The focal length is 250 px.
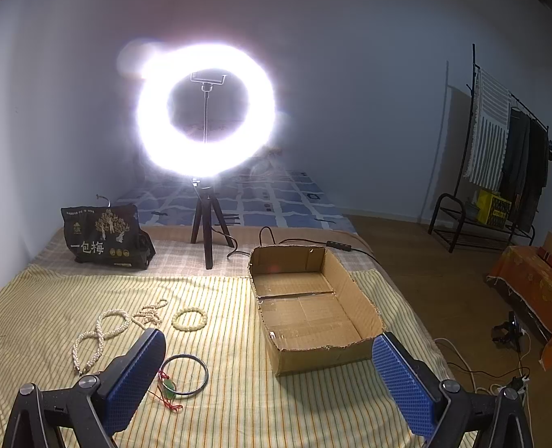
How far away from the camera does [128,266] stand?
491mm

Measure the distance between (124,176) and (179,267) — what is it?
0.857 meters

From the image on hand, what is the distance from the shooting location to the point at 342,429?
22.0cm

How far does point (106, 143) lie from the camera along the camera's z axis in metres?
0.871

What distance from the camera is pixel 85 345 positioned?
0.926ft

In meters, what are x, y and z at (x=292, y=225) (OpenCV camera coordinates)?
(0.053, 0.005, 0.823)

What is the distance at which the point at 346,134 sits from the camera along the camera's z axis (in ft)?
5.755

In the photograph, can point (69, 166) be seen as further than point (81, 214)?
Yes

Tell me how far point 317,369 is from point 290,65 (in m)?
1.817

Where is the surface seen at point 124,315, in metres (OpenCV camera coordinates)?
(-0.267, 0.154, 0.358)

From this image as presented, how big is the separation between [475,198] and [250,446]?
2767mm

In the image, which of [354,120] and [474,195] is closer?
[354,120]

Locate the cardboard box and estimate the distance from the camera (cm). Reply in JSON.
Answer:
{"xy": [318, 299], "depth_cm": 45.3}

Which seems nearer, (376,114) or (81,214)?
(81,214)

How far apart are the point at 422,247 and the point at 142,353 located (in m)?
1.872

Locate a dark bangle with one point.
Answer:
[185, 376]

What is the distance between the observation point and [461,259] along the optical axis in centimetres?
145.6

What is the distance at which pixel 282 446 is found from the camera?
0.200 meters

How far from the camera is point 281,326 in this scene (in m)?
0.382
